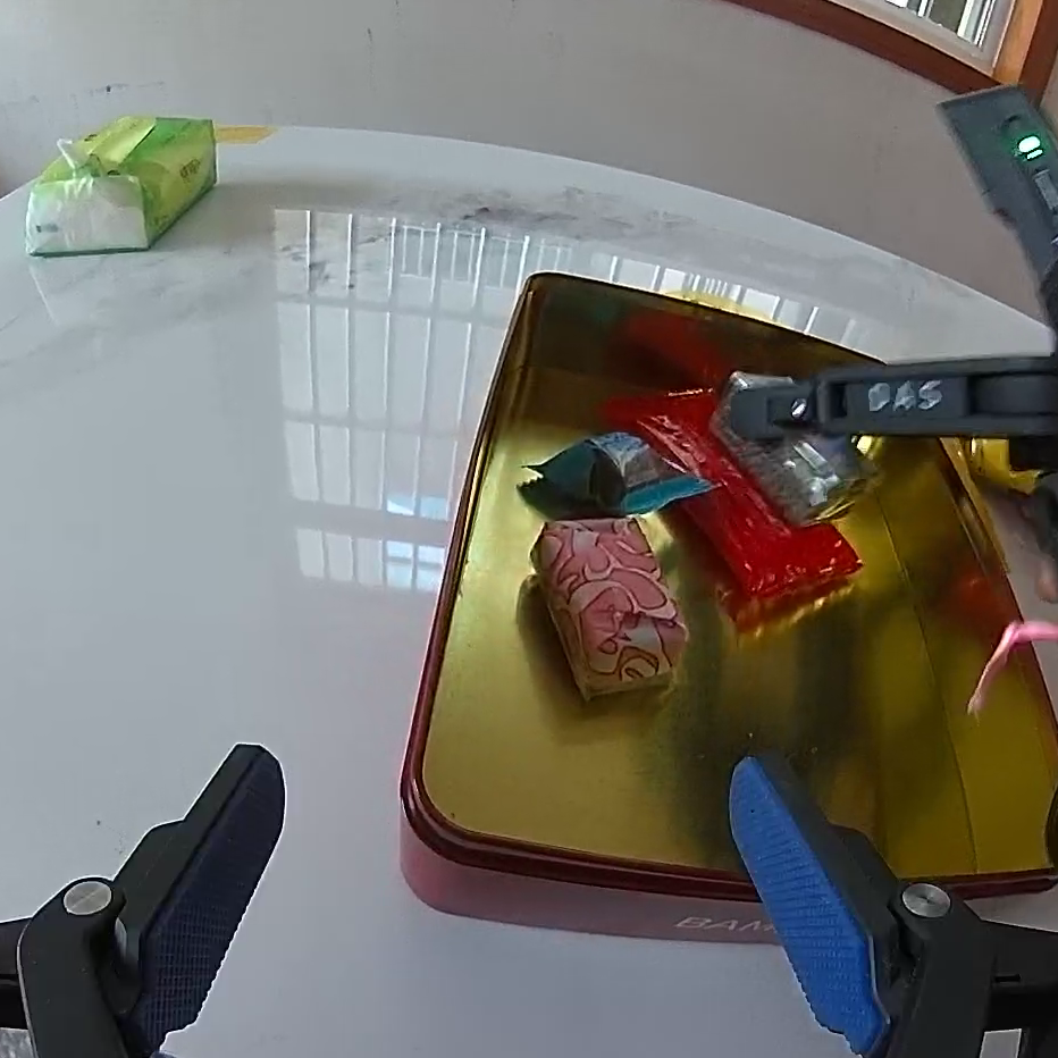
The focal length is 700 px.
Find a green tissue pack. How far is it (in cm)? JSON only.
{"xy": [118, 184], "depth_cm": 33.0}
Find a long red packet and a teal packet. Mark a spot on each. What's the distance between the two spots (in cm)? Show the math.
Long red packet: at (774, 559), depth ≈ 23.3 cm
Teal packet: at (611, 471), depth ≈ 23.3 cm
Gap in the image plane ≈ 6.6 cm
Depth gap = 23.3 - 23.3 = 0.0 cm
Distance = √(gap in the image plane² + depth gap²) = √(6.6² + 0.0²) = 6.6 cm
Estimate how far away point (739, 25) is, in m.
0.844
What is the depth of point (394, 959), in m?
0.145
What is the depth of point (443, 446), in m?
0.270
